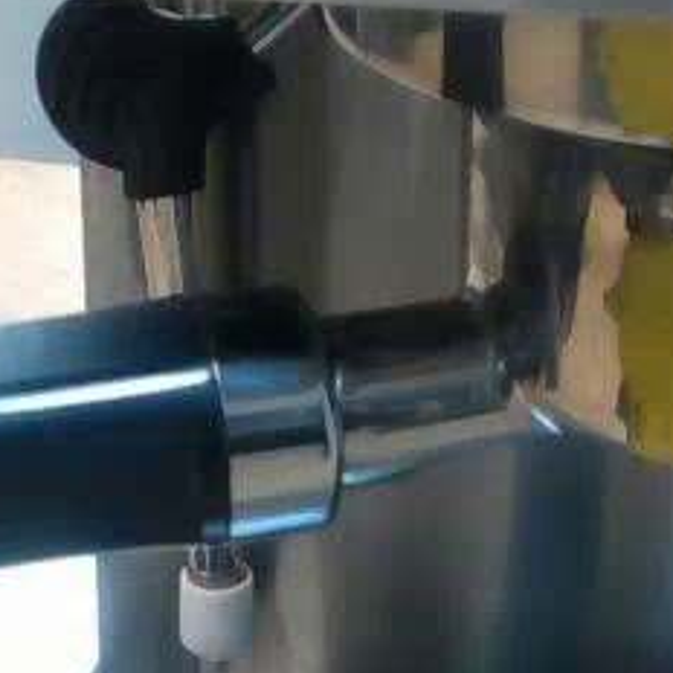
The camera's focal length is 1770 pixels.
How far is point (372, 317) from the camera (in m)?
0.19
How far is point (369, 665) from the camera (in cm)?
31.2
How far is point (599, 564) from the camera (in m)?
0.29
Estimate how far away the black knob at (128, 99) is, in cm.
25.6
